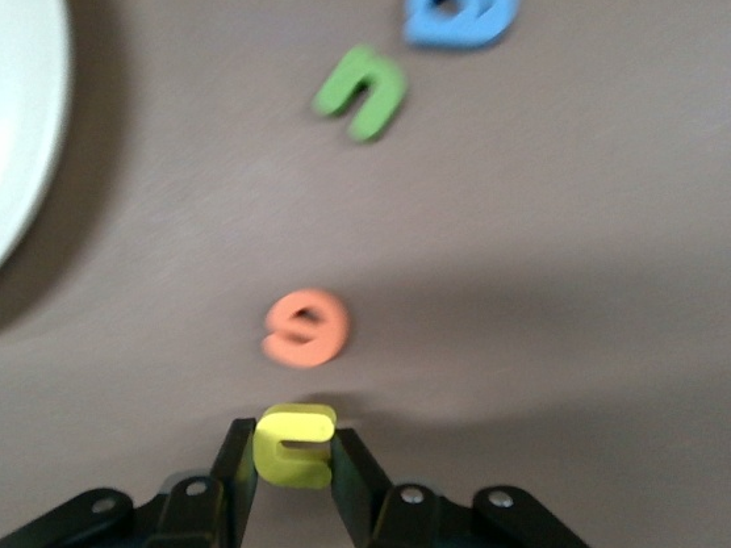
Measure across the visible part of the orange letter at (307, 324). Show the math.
Real span ≈ 2.7 cm
Edges: (300, 367), (313, 288)
Span in pixels = √((313 - 300)² + (367 - 288)²) = 80 px
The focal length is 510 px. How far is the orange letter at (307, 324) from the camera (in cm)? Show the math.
Depth = focal length · real span / span in pixels = 510 · 2.7 / 80 = 17.2 cm
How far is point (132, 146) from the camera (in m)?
0.18
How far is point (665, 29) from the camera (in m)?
0.17
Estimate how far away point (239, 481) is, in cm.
13.1
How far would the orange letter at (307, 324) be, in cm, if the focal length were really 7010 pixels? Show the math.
Depth = focal length · real span / span in pixels = 7010 · 2.7 / 80 = 236.6 cm
